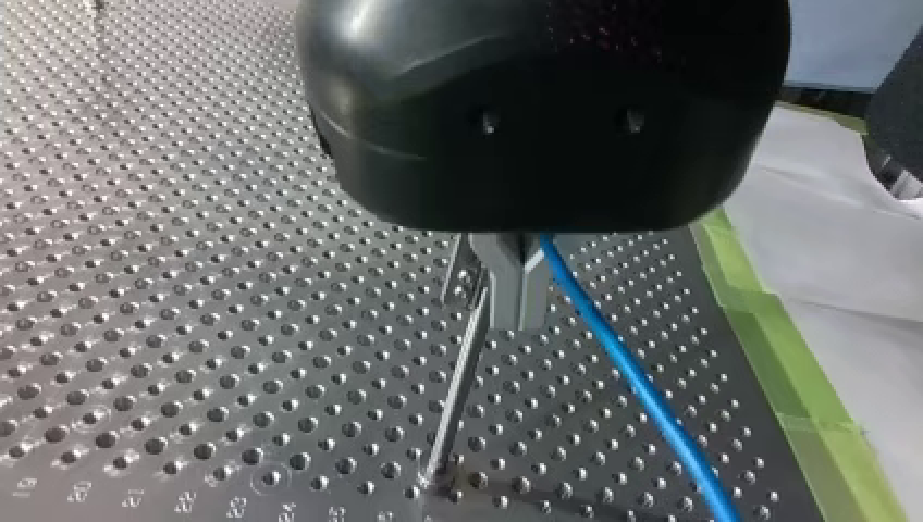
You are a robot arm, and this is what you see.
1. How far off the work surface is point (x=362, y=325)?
Its height is 0.0 centimeters.
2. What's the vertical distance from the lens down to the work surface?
The camera is at 25.3 centimeters.
